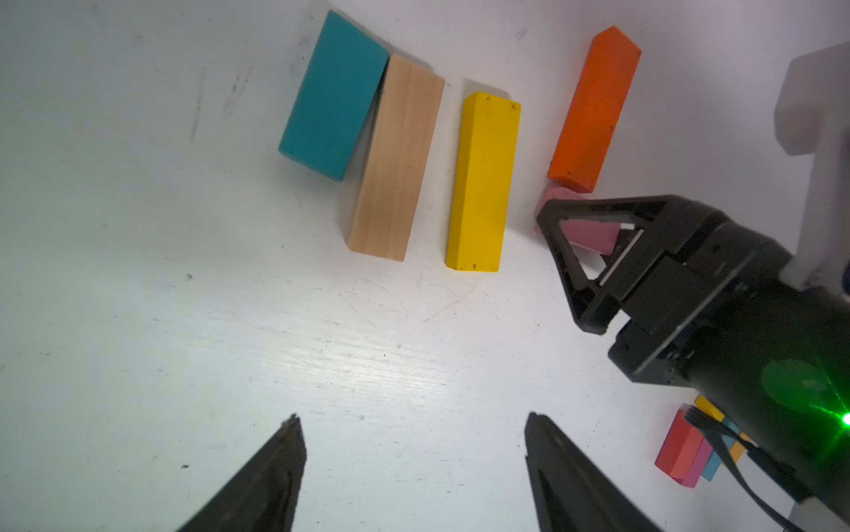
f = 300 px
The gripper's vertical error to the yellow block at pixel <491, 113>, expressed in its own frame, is 8.3 cm up.
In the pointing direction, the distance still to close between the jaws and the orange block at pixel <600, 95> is 14.1 cm.
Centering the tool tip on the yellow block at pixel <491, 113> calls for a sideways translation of 3.7 cm right.
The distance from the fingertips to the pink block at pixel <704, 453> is 37.8 cm.
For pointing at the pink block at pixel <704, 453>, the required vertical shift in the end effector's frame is down.
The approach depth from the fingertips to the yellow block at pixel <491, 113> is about 11.2 cm.
